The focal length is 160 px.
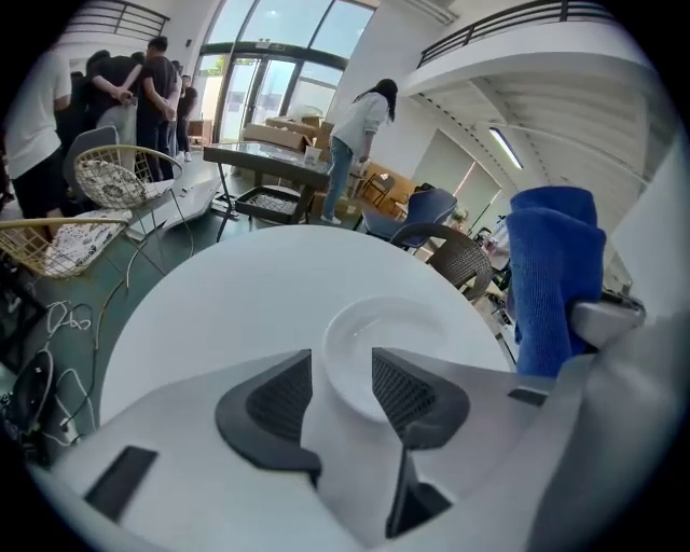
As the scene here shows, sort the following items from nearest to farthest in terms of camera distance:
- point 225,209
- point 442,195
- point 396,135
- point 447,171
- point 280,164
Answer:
1. point 280,164
2. point 442,195
3. point 225,209
4. point 396,135
5. point 447,171

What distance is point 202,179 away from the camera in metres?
1.76

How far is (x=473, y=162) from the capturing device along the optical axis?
3304mm

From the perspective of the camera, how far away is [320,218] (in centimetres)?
183.8

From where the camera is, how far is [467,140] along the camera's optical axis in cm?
294.9

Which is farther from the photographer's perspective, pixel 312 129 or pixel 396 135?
pixel 396 135

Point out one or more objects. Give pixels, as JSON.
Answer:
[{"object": "table", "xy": [217, 312]}]

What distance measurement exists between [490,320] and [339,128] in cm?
349.0

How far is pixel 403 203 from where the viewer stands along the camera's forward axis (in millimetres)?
3939

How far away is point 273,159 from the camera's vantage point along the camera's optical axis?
0.58 meters

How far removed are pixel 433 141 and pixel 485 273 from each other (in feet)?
14.15

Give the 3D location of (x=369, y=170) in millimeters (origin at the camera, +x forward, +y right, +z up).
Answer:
(3401, 614, 2379)

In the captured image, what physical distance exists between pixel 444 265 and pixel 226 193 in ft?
4.22

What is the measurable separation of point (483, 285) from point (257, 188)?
1485 millimetres

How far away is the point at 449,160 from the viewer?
10.924ft

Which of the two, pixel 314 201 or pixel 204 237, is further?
pixel 314 201

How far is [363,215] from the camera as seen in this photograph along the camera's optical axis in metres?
1.16

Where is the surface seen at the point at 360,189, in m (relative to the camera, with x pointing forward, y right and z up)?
(3.521, 0.412, 1.947)
